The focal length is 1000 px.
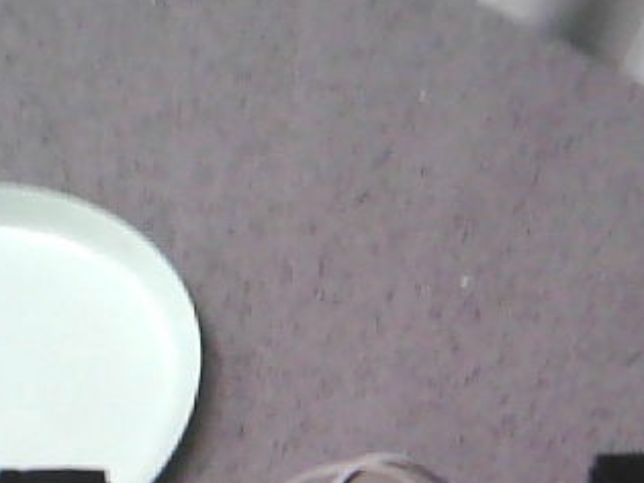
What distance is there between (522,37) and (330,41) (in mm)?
115

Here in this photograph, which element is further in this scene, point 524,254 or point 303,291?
point 524,254

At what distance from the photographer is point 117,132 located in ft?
1.635

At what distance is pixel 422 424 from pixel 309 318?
0.224 feet

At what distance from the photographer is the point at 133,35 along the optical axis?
21.50 inches

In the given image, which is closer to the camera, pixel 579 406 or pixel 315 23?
pixel 579 406

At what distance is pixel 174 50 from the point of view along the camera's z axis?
1.781 ft

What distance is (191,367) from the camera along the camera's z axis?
397 mm

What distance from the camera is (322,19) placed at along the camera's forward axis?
57.6 centimetres

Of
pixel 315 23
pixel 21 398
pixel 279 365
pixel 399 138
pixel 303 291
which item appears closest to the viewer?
pixel 21 398

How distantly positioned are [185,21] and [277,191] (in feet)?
0.437

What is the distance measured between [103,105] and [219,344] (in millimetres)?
156

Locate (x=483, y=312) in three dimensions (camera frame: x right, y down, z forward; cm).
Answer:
(7.3, 3.2, 45.4)

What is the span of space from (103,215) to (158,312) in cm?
5.1

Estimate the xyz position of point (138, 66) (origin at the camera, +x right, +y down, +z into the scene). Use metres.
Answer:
(-0.096, -0.092, 0.531)

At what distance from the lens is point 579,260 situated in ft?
1.578

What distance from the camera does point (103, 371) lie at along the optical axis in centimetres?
40.5

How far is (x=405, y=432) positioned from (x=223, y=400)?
75 mm

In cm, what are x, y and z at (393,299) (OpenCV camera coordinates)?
(3.2, 2.6, 45.2)

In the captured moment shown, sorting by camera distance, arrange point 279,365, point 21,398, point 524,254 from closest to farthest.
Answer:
point 21,398
point 279,365
point 524,254

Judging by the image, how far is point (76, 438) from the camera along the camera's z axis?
15.11 inches

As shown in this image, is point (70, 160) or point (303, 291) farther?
point (70, 160)

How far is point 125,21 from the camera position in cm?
55.3
